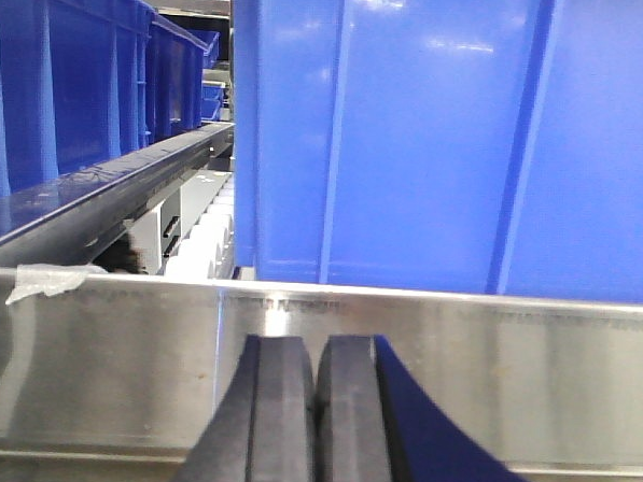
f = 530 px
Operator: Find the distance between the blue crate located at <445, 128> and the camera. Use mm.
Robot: 205
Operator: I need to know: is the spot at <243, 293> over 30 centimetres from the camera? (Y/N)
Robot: N
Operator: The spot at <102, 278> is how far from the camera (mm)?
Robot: 194
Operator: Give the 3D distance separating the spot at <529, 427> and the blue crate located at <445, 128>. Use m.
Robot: 0.122
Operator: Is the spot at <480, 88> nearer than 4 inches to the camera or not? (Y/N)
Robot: N
